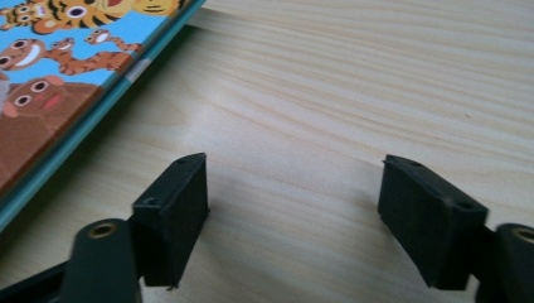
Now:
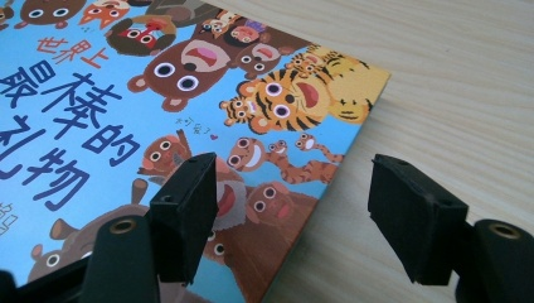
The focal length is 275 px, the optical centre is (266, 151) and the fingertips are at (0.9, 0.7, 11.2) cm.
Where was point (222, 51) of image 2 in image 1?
out of view
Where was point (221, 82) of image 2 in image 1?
out of view
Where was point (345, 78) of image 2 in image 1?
out of view
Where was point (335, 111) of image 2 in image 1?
[140, 7]
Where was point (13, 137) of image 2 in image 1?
out of view
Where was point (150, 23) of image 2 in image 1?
out of view
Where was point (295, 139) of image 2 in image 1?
[85, 35]
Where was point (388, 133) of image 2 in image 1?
[230, 43]
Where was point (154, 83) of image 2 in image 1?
out of view
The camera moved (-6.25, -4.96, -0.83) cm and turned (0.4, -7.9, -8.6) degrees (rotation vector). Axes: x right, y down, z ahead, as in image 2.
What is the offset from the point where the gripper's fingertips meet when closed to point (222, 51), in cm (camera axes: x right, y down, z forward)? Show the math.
Match in image 1: out of view, so can't triangulate
Depth ≈ 15.9 cm
Right of the camera = (x - centre x) × depth / focal length = (222 - 266) × 15.9 / 275 = -2.5 cm
Down from the camera = (y - centre y) × depth / focal length = (51 - 151) × 15.9 / 275 = -5.8 cm
From the fingertips = (right, down, depth) - fingertips = (-2.5, -5.8, 15.9) - (0.9, 0.7, 11.2) = (-3.4, -6.5, 4.7) cm
Would the fingertips close on that exact spot? no
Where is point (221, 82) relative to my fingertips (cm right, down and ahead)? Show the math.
Match in image 1: out of view, so can't triangulate
Depth ≈ 14.6 cm
Right of the camera = (x - centre x) × depth / focal length = (221 - 266) × 14.6 / 275 = -2.4 cm
Down from the camera = (y - centre y) × depth / focal length = (82 - 151) × 14.6 / 275 = -3.7 cm
From the fingertips = (right, down, depth) - fingertips = (-2.4, -3.7, 14.6) - (0.9, 0.7, 11.2) = (-3.3, -4.4, 3.4) cm
Would the fingertips close on that exact spot? no
